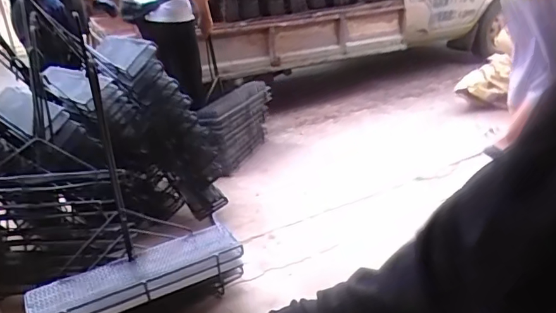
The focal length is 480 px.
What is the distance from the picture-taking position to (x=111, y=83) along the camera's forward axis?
1934 millimetres

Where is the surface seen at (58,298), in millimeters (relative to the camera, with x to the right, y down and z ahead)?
(-623, 404, 1327)

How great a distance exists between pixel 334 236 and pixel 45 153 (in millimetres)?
1099

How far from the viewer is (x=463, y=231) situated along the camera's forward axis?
267mm

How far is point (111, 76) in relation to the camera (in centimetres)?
192.8

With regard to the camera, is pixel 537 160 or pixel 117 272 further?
pixel 117 272

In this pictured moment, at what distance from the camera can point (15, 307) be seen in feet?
5.306

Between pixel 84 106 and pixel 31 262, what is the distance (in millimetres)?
642

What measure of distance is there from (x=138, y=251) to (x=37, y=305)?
316 mm

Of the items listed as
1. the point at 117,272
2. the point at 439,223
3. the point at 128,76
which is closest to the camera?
the point at 439,223

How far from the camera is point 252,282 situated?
5.542 ft

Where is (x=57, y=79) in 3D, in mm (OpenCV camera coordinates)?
(-896, -313, 1940)

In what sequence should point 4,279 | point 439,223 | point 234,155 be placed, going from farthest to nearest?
point 234,155 → point 4,279 → point 439,223

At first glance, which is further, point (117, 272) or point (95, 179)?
point (95, 179)

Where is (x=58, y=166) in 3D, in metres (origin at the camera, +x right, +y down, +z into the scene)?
(-0.778, 0.036, 1.678)

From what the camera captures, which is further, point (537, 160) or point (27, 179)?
point (27, 179)

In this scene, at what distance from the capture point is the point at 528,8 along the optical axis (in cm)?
181.0

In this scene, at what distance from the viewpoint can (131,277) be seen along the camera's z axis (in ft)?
4.625

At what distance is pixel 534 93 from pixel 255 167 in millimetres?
1467

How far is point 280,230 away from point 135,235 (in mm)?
655

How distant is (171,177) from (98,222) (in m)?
0.589

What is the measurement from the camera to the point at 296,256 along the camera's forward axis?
1815mm

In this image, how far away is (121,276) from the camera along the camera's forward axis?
139.4 cm
